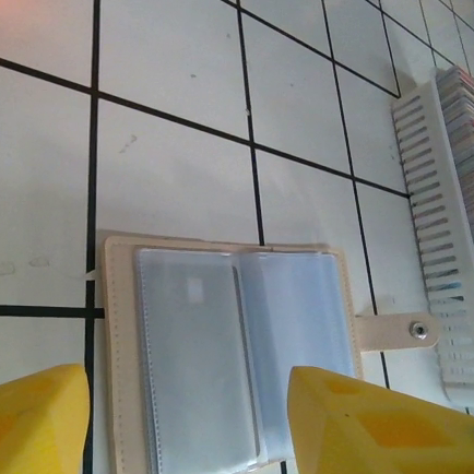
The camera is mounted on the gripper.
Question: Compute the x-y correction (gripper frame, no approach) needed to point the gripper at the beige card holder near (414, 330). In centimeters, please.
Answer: right: 14.0 centimeters; down: 9.8 centimeters

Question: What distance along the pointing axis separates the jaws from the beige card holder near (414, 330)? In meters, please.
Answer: roughly 0.138 meters

